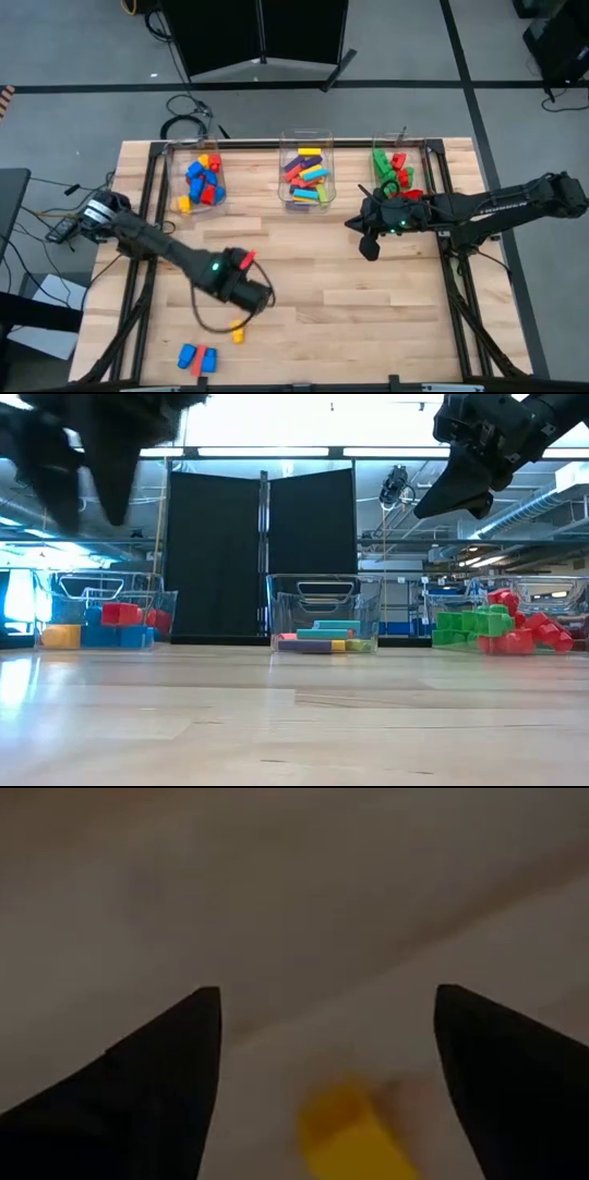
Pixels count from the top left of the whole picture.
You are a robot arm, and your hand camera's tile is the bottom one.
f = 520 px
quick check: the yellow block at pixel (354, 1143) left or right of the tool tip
right
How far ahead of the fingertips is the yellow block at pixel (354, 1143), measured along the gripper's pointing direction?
2.3 inches
